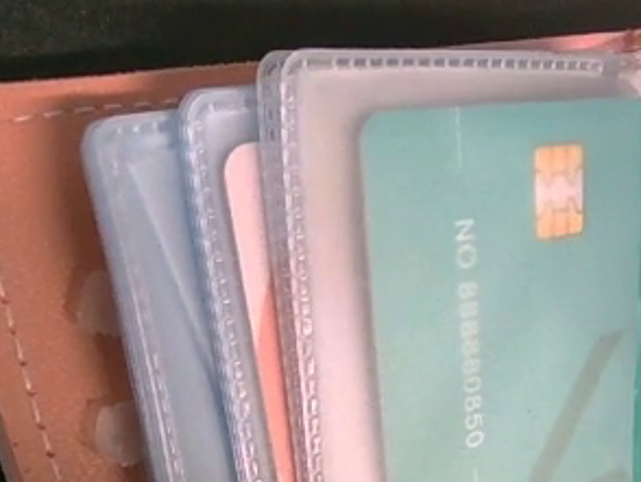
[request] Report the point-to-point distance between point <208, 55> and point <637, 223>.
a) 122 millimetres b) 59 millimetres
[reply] b
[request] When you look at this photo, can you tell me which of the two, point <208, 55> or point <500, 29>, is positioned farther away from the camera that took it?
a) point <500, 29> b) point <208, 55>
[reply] a
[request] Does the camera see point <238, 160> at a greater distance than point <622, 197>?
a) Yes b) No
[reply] b
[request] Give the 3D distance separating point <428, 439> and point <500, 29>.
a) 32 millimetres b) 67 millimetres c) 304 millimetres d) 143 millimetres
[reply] b
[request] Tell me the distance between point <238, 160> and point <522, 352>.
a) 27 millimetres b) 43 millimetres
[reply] b
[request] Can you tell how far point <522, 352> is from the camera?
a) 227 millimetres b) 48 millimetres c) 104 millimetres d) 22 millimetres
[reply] c
